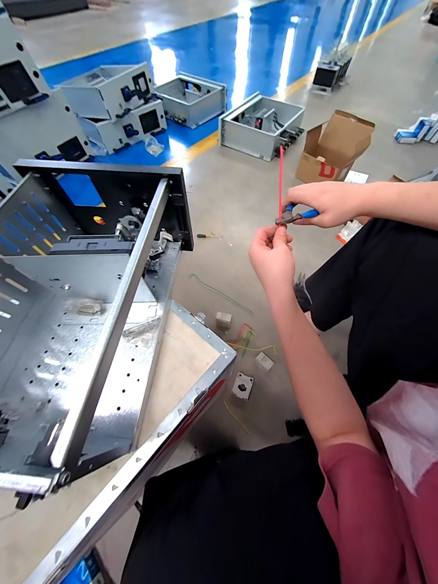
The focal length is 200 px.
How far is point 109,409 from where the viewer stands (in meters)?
0.316

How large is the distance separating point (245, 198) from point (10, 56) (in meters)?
1.398

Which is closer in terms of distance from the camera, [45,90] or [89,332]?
[89,332]

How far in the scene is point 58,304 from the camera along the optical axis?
0.399 m

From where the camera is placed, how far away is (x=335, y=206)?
378 millimetres

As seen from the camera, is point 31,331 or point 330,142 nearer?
point 31,331

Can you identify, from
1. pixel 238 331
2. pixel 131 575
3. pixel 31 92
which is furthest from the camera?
pixel 31 92

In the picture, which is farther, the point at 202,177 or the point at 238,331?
the point at 202,177

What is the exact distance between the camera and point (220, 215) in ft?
3.979

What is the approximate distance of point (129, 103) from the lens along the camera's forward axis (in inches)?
58.83

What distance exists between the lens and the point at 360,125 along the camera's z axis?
1121 mm

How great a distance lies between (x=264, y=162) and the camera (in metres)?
1.484

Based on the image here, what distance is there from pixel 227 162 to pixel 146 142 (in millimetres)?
674

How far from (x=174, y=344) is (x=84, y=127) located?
203.2cm

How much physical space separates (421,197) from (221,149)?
155.5 centimetres

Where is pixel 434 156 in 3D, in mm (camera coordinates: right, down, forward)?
(1576, -989, 1473)

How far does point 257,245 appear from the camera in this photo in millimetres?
361

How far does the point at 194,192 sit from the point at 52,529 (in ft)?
4.604

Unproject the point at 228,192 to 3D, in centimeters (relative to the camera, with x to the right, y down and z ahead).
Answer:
(6.0, -64.0, 130.3)

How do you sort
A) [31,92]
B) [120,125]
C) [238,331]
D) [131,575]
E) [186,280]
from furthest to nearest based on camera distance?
[120,125] > [31,92] > [186,280] > [238,331] > [131,575]

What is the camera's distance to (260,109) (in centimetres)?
161.4

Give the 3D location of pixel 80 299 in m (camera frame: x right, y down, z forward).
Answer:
(-0.259, 0.013, 0.379)

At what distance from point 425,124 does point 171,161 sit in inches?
75.15
